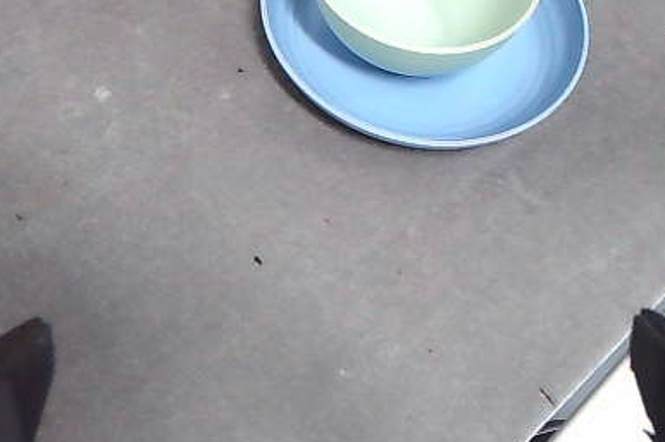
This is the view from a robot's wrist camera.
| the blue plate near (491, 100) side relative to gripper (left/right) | right |
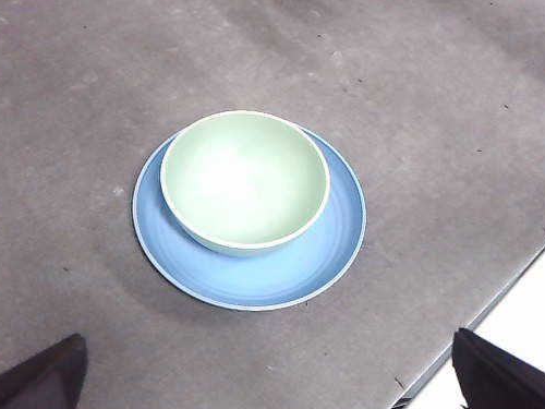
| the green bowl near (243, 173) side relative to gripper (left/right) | left |
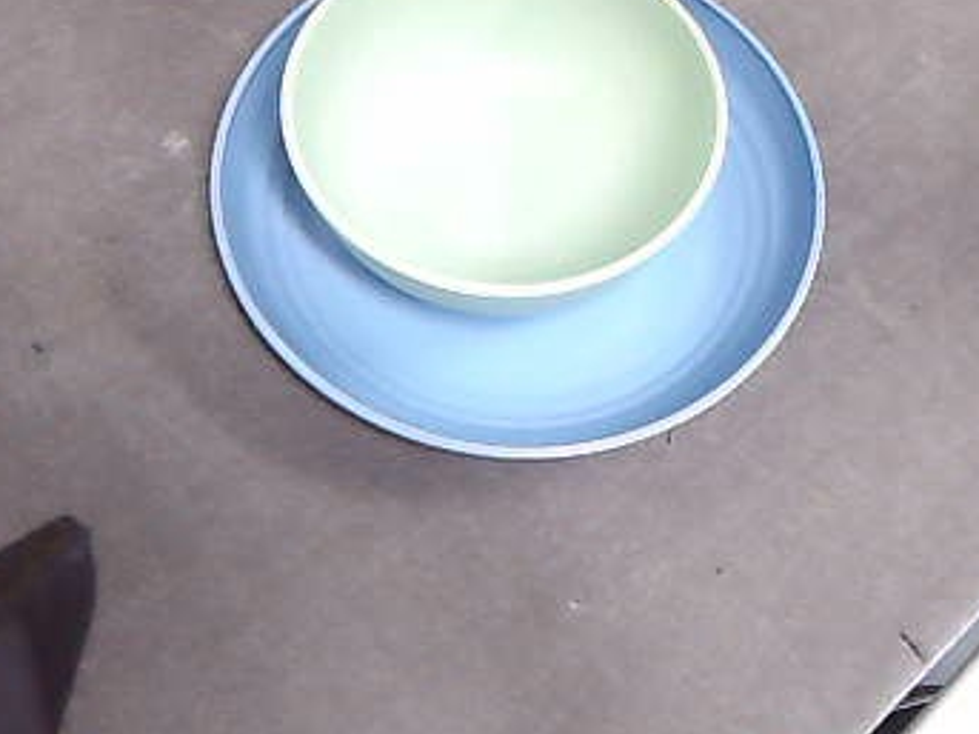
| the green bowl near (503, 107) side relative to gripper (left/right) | left |
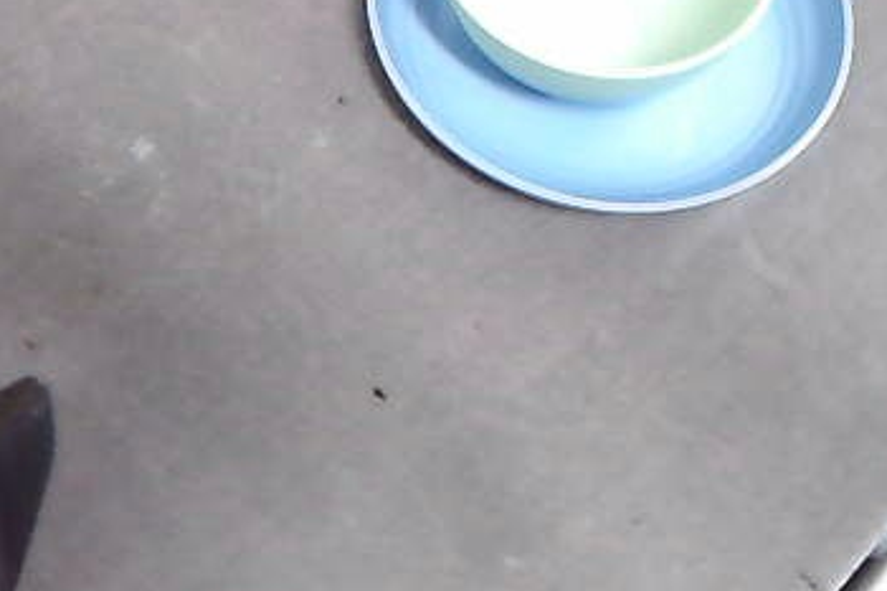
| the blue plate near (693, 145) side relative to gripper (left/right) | right |
